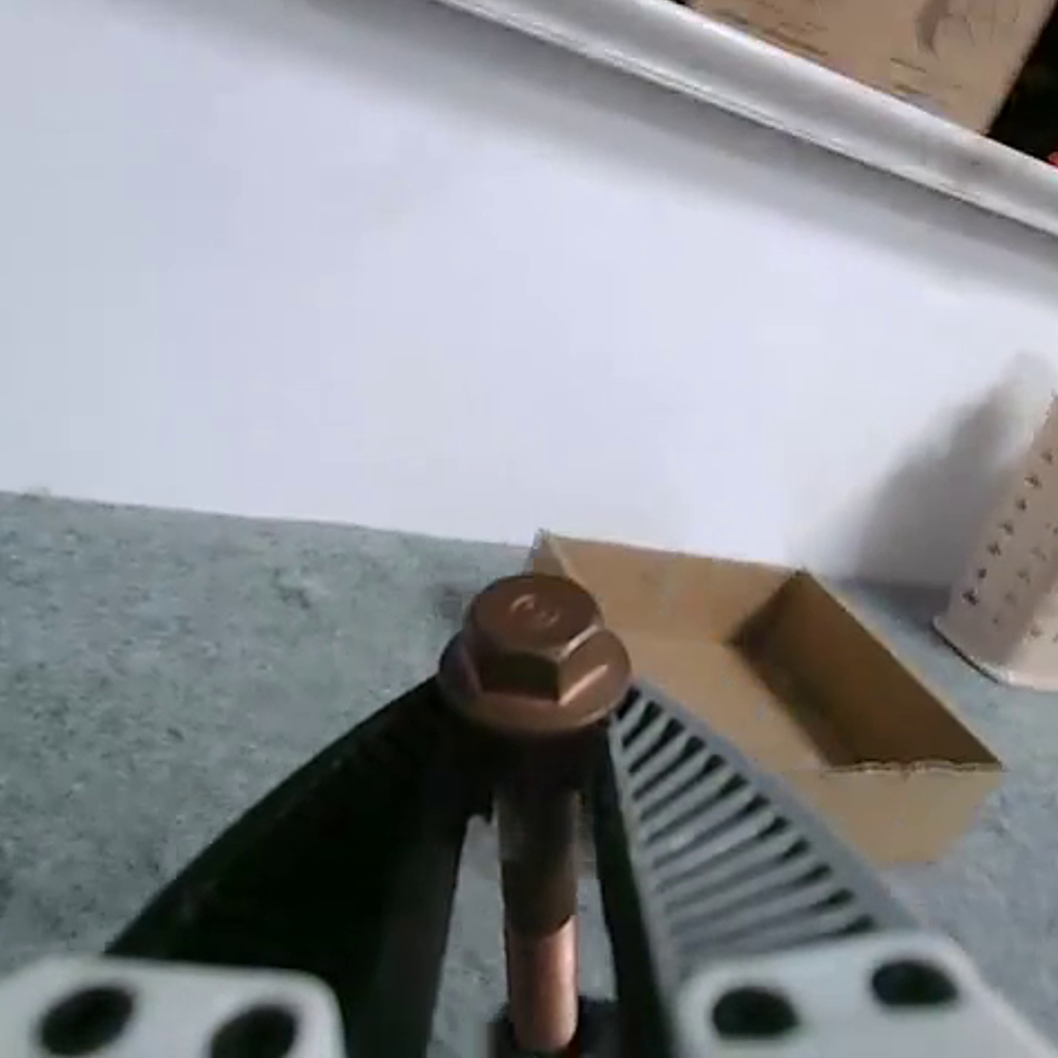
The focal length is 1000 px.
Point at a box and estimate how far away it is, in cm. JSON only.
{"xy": [755, 646], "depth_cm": 55.8}
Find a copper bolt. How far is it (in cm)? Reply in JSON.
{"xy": [536, 668], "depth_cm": 11.2}
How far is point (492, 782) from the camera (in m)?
0.117
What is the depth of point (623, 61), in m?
0.448
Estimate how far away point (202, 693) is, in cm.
37.6
